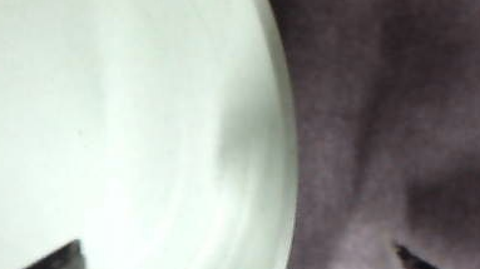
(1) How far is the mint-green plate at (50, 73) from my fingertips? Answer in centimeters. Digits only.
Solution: 8.4
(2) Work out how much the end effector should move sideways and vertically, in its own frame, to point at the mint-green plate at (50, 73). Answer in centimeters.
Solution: 5.6 to the left and 3.0 up
